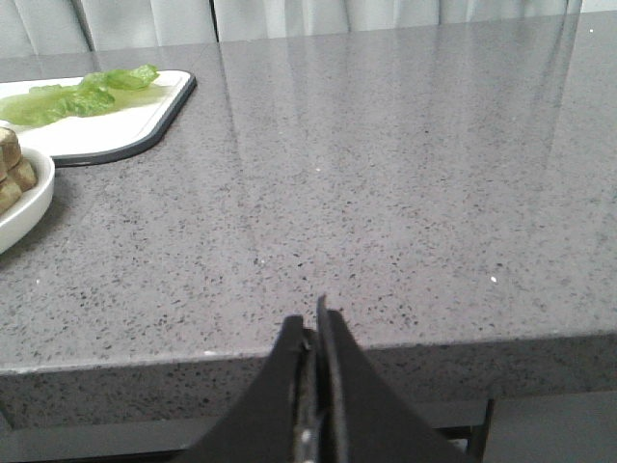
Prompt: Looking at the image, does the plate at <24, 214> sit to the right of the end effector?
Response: no

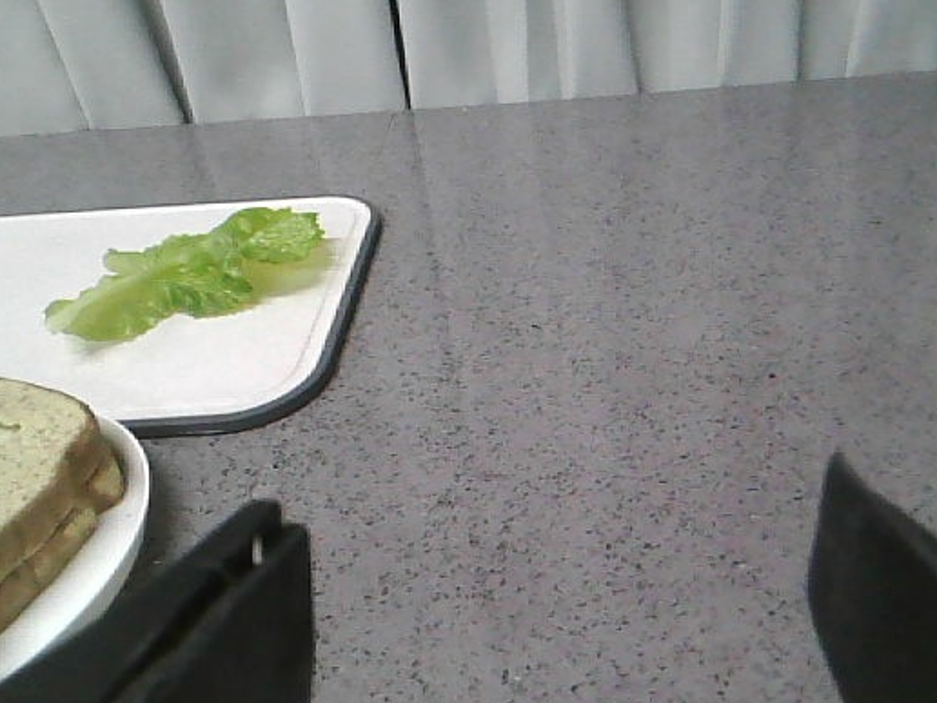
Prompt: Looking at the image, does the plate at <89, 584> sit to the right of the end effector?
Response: no

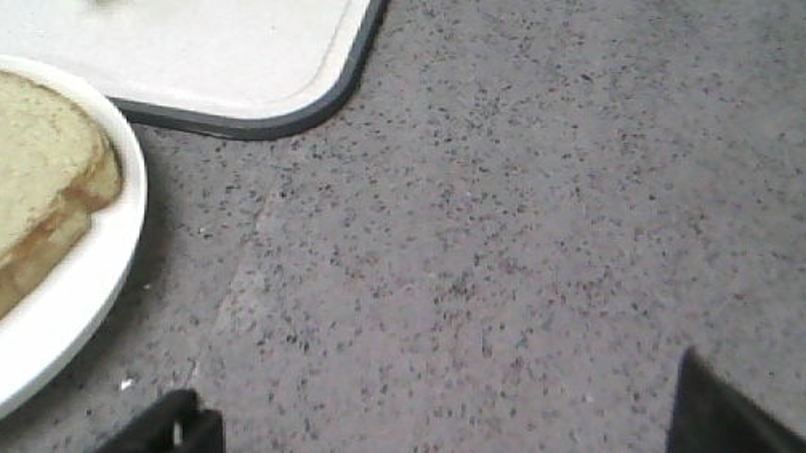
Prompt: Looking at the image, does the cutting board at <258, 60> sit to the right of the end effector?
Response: no

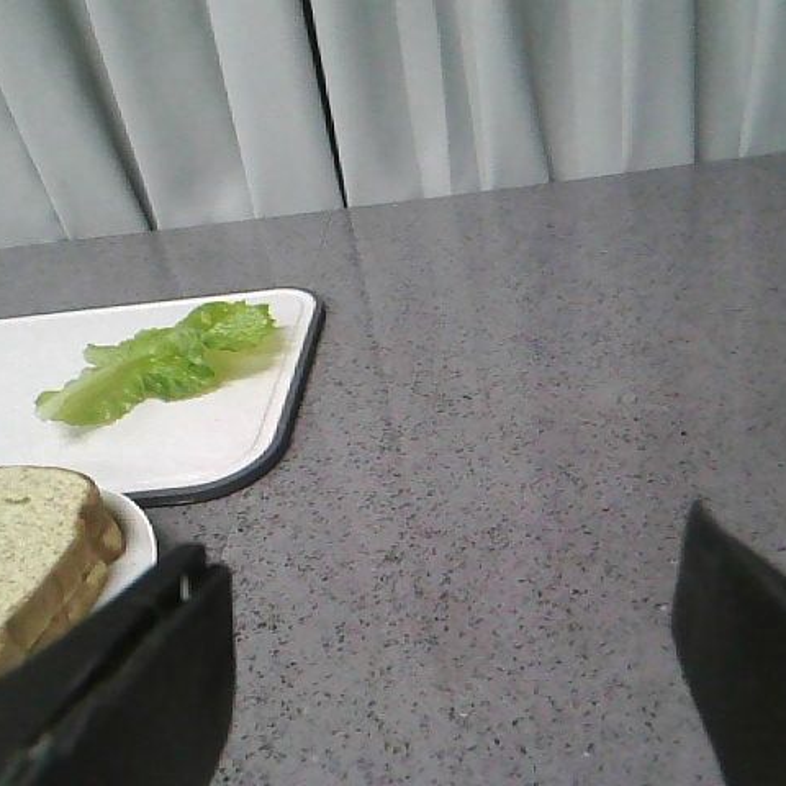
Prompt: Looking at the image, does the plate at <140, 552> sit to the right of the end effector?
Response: no

